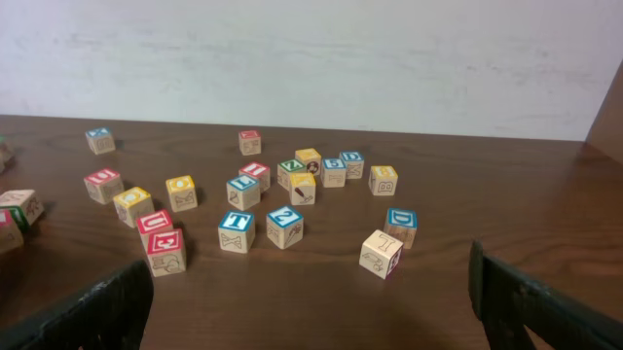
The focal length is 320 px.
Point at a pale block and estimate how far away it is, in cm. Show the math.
Position in the image: (237, 227)
Endpoints: (236, 211), (236, 252)
Apparent size = 252 - 211 = 41 px
Physical size ~ 4.2 cm
Distance = focal length * physical size / apparent size = 320 * 4.2 / 41 = 32.8 cm
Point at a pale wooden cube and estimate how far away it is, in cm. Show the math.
Position in the image: (382, 248)
Endpoints: (371, 270), (389, 235)
Apparent size = sqrt((389 - 371)**2 + (270 - 235)**2) = 39 px
Physical size ~ 3.9 cm
Distance = focal length * physical size / apparent size = 320 * 3.9 / 39 = 32.0 cm
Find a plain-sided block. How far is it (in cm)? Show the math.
Position in the image: (104, 183)
Endpoints: (89, 193), (120, 178)
Apparent size = sqrt((120 - 89)**2 + (193 - 178)**2) = 34 px
Physical size ~ 4.2 cm
Distance = focal length * physical size / apparent size = 320 * 4.2 / 34 = 39.5 cm
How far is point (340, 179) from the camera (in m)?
0.443
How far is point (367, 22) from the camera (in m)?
0.534
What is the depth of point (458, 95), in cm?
60.0
